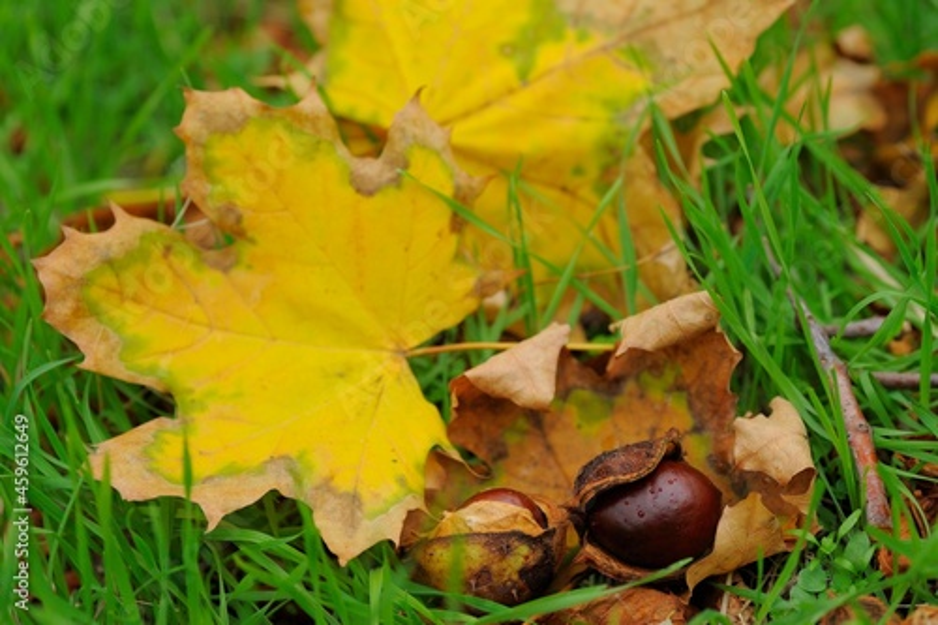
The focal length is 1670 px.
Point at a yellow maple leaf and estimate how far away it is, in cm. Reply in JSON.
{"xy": [280, 316], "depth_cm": 43.9}
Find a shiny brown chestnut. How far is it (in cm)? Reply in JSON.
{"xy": [644, 509], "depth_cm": 39.6}
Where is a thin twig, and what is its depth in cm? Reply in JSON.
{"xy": [848, 411], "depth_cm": 42.0}
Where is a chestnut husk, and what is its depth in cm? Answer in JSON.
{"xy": [492, 552], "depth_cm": 39.6}
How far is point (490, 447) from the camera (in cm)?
43.6
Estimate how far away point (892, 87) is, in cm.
55.9
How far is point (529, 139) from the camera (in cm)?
48.9
